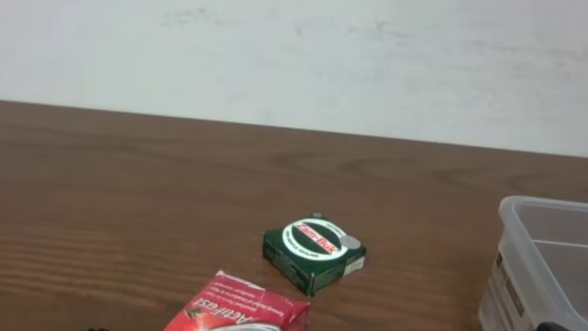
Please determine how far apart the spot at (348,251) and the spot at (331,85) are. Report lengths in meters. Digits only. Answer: 0.300
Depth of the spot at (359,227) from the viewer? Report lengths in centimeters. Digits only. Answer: 42.6
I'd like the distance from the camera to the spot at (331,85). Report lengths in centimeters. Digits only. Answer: 59.3
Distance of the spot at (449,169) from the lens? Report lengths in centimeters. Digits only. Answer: 55.1
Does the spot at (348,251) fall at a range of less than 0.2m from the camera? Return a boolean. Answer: False
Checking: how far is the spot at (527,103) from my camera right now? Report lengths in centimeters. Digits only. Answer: 58.5
